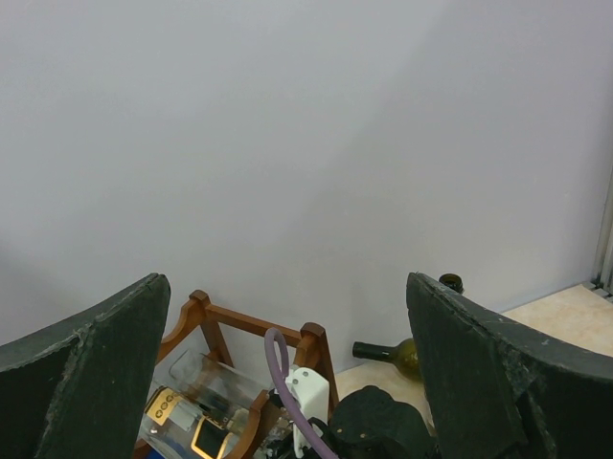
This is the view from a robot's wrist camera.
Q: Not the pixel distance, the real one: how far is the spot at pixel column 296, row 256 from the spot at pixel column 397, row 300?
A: Close to 23.2 centimeters.
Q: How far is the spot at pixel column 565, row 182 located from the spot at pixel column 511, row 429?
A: ~84.4 centimeters
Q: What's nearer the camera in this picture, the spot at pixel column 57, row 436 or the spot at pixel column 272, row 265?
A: The spot at pixel column 57, row 436, I think.
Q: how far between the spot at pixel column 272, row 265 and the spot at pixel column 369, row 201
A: ~18.9 centimeters
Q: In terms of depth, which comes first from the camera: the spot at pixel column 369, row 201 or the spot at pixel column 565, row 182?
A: The spot at pixel column 369, row 201 is nearer the lens.
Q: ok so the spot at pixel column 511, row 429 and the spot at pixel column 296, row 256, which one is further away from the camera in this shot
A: The spot at pixel column 296, row 256 is the more distant one.
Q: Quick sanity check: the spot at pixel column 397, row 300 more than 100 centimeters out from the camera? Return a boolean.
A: False
